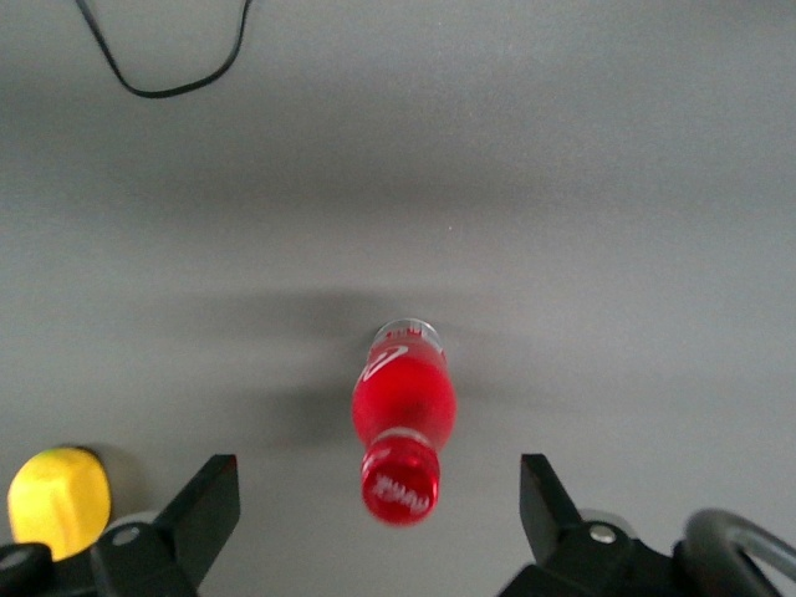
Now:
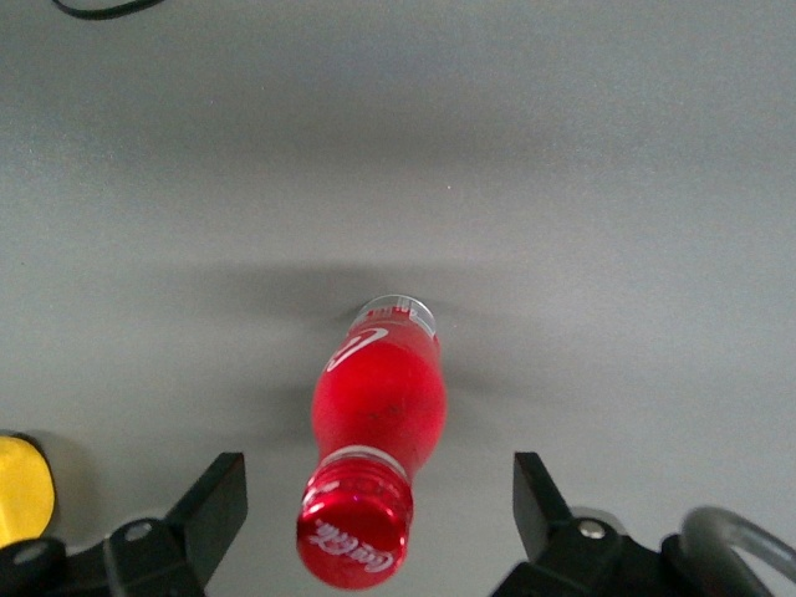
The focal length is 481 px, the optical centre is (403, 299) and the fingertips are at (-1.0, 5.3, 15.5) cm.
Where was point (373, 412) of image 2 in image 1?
[406, 408]
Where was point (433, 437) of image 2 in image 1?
[448, 429]
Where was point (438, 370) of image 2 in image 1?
[449, 378]
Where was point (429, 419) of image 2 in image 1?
[445, 415]
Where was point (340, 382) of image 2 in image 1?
[375, 387]
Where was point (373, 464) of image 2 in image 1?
[411, 439]
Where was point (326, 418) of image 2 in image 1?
[367, 414]
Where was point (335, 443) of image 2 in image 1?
[378, 429]
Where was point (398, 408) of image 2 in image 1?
[423, 405]
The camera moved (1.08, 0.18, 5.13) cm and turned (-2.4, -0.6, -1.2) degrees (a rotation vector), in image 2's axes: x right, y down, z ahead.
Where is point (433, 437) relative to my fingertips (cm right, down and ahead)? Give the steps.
In image 1: (448, 429)
Lens distortion: small
Corrected for the turn = (448, 429) rotated by (2.4, 0.6, 1.2) degrees = (450, 409)
Shift in y = 409 - 437 = -28 px
Pixels from centre = 409 - 299 = 110 px
Depth = (focal length · move down - pixels from centre · move ahead) / shift = (481 · 0.18 - 110 · 5.13) / (-28) = (86.58 - 564.3) / (-28) = -477.72 / (-28) = 17.1 cm
Right of the camera = (x - centre x) · depth / focal length = (433 - 403) · 17.1 / 481 = 1.1 cm
Down from the camera = (y - centre y) · depth / focal length = (437 - 299) · 17.1 / 481 = 4.9 cm
From the fingertips = (right, down, depth) - fingertips = (1.1, 4.9, 17.1) - (-1.0, 5.3, 15.5) = (2.1, -0.4, 1.6) cm
Would the fingertips close on that exact spot? no
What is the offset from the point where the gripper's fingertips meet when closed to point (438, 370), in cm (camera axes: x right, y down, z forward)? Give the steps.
In image 1: (449, 378)
Lens distortion: small
Corrected for the turn = (449, 378) rotated by (2.4, 0.6, 1.2) degrees = (452, 359)
Shift in x = 452 - 438 = 14 px
Pixels from centre = 452 - 403 = 49 px
Depth = (focal length · move right - pixels from centre · move ahead) / shift = (481 · 1.08 - 49 · 5.13) / 14 = (519.48 - 251.37) / 14 = 268.11 / 14 = 19.2 cm
Right of the camera = (x - centre x) · depth / focal length = (438 - 403) · 19.2 / 481 = 1.4 cm
Down from the camera = (y - centre y) · depth / focal length = (370 - 299) · 19.2 / 481 = 2.8 cm
From the fingertips = (right, down, depth) - fingertips = (1.4, 2.8, 19.2) - (-1.0, 5.3, 15.5) = (2.4, -2.5, 3.7) cm
Would the fingertips close on that exact spot? no
